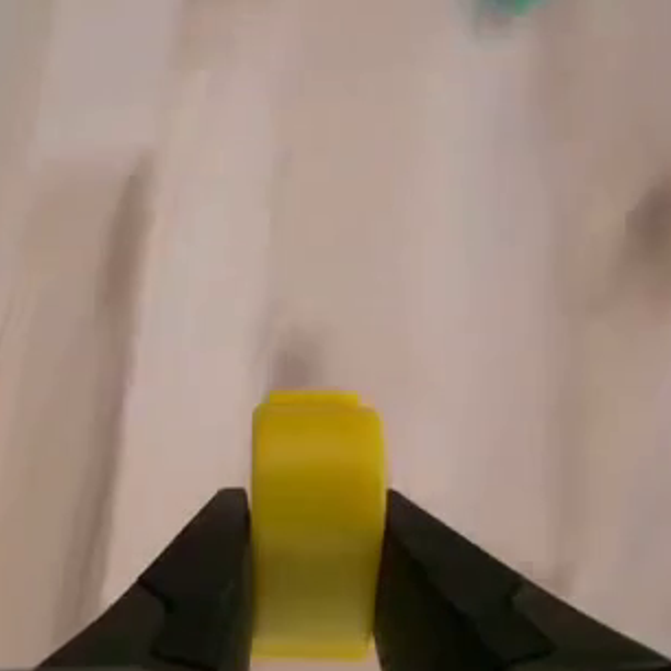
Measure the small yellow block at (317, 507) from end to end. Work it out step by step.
Physical span ≈ 3.7 cm
Edge pixels: (317, 393), (317, 656)
Span in pixels = 656 - 393 = 263 px
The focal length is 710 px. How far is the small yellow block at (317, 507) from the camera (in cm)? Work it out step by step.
Distance = focal length · physical span / span in pixels = 710 · 3.7 / 263 = 10.0 cm
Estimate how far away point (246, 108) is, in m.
0.233
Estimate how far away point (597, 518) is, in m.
0.194
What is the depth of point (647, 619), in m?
0.187
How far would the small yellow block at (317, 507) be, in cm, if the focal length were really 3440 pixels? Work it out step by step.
Distance = focal length · physical span / span in pixels = 3440 · 3.7 / 263 = 48.4 cm
